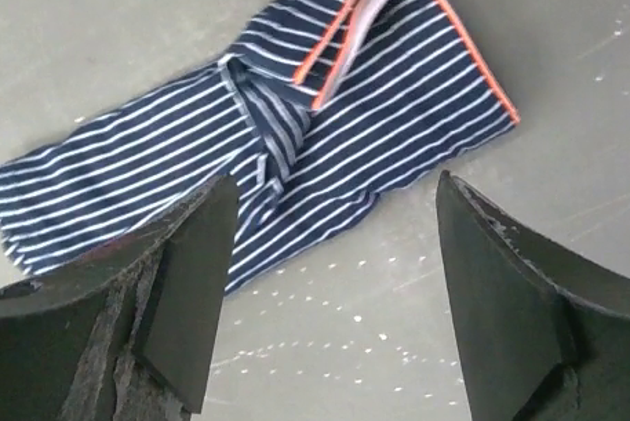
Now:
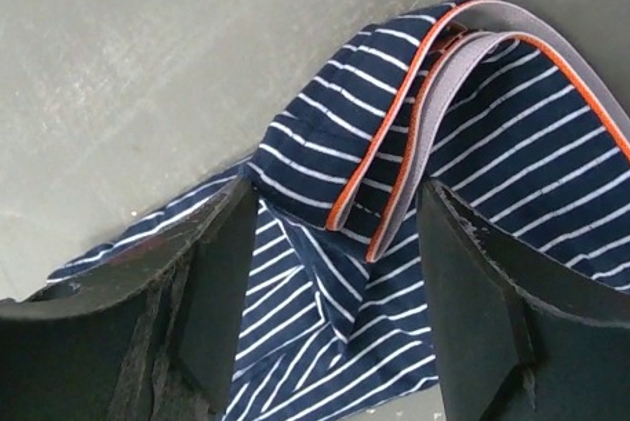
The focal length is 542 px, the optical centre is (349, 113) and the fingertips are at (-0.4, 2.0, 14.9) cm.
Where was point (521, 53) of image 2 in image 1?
out of view
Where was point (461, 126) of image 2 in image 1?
[374, 40]
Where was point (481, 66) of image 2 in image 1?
[391, 0]
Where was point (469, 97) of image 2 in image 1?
[382, 20]
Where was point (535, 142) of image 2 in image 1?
[420, 49]
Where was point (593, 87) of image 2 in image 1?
[457, 15]
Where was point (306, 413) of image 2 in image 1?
[234, 269]
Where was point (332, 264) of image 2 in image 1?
[279, 132]
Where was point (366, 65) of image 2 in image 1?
out of view
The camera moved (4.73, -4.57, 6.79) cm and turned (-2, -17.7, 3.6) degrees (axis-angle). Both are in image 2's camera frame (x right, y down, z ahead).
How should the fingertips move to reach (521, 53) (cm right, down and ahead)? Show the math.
Same point in image 1: out of view, so can't triangulate
Estimated depth ~ 13.3 cm
Right of the camera = (x - centre x) * depth / focal length = (521 - 349) * 13.3 / 542 = 4.2 cm
Down from the camera = (y - centre y) * depth / focal length = (53 - 113) * 13.3 / 542 = -1.5 cm
Offset = (right, down, depth) - fingertips = (4.2, -1.5, 13.3) - (-0.4, 2.0, 14.9) = (4.6, -3.5, -1.6) cm
Is that point where the fingertips would close? no
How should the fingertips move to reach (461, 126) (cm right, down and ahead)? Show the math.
Same point in image 1: (374, 40)
Lens distortion: small
Corrected for the turn = (374, 40) rotated by (2, 17.7, -3.6) degrees = (545, 8)
Shift in y = 8 - 126 = -118 px
Pixels from centre = 8 - 113 = -105 px
Depth = (focal length * move down - pixels from centre * move ahead) / shift = (542 * (-4.57) - (-105) * 6.79) / (-118) = (-2476.94 - (-712.95)) / (-118) = -1763.99 / (-118) = 14.9 cm
Right of the camera = (x - centre x) * depth / focal length = (461 - 349) * 14.9 / 542 = 3.1 cm
Down from the camera = (y - centre y) * depth / focal length = (126 - 113) * 14.9 / 542 = 0.4 cm
Offset = (right, down, depth) - fingertips = (3.1, 0.4, 14.9) - (-0.4, 2.0, 14.9) = (3.5, -1.6, 0.0) cm
Is that point where the fingertips would close? maybe
